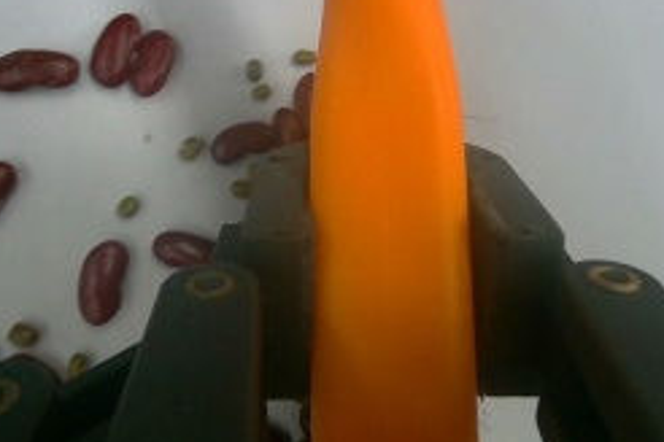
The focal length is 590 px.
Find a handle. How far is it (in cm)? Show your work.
Position in the image: (390, 146)
Edges: (311, 202), (467, 197)
Size in the image = √((467 - 311)² + (202 - 197)²) = 156 px
Real size ≈ 2.1 cm
Depth = focal length × real size / size in the image = 590 × 2.1 / 156 = 7.9 cm
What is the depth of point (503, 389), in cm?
7.9
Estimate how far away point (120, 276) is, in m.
0.123
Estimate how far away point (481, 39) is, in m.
0.154
